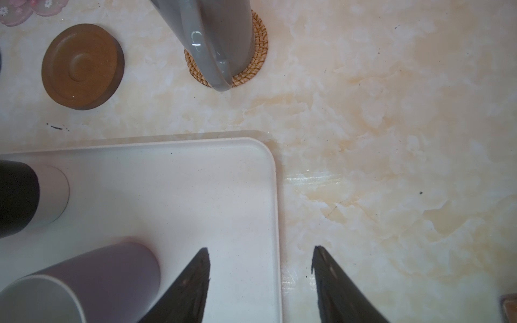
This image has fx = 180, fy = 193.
the tray at (196,182) sideways distance from gripper (cm): left: 7
the tray at (196,182) ahead of fingertips along the tool axis (cm): 12
